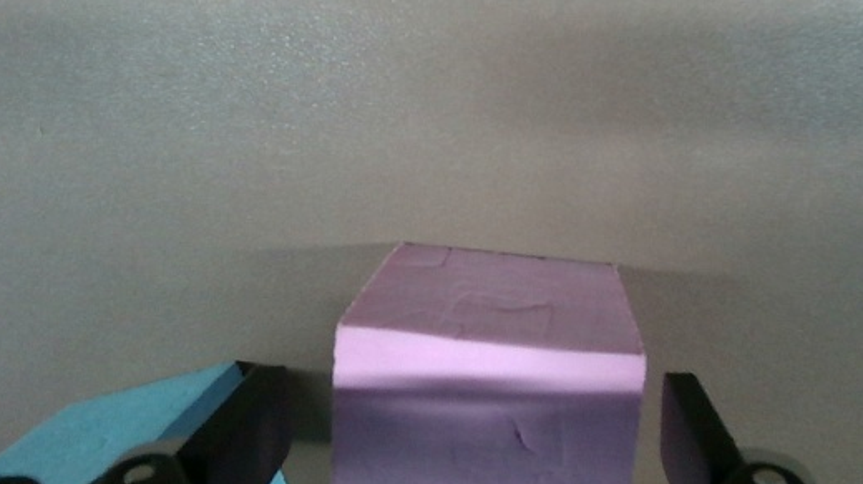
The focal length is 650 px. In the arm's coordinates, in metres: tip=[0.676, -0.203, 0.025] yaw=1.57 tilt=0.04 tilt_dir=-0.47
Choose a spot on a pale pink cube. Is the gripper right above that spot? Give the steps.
Pale pink cube: pixel (487, 415)
Where the gripper would land: (476, 405)
Offset right in the picture: about 0.005 m
Offset up in the picture: about 0.014 m
Picture right, in the arm's axes = (cos(yaw), sin(yaw)) = (cos(1.57), sin(1.57)) = (0.001, 1.000)
Picture up, in the arm's axes = (-sin(yaw), cos(yaw)) = (-1.000, 0.001)
Move = offset right * picture right + offset up * picture up = 0.005 * (0.001, 1.000) + 0.014 * (-1.000, 0.001) = (-0.014, 0.005) m
New position = tip + move = (0.676, -0.203) + (-0.014, 0.005) = (0.662, -0.198) m
Distance to move = sqrt((-0.014)^2 + 0.005^2) = 0.015 m
Lined up (within 0.02 m)? 0.015 < 0.02, so yes
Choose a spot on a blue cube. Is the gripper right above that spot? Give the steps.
Blue cube: pixel (130, 428)
Where the gripper would land: (476, 405)
Offset right in the picture: about -0.091 m
Offset up in the picture: about -0.006 m
Picture right, in the arm's axes = (cos(yaw), sin(yaw)) = (cos(1.57), sin(1.57)) = (0.001, 1.000)
Picture up, in the arm's axes = (-sin(yaw), cos(yaw)) = (-1.000, 0.001)
Move = offset right * picture right + offset up * picture up = -0.091 * (0.001, 1.000) + (-0.006) * (-1.000, 0.001) = (0.006, -0.091) m
New position = tip + move = (0.676, -0.203) + (0.006, -0.091) = (0.682, -0.294) m
Distance to move = sqrt(0.006^2 + (-0.091)^2) = 0.091 m
Lined up (within 0.02 m)? 0.091 >= 0.02, so no
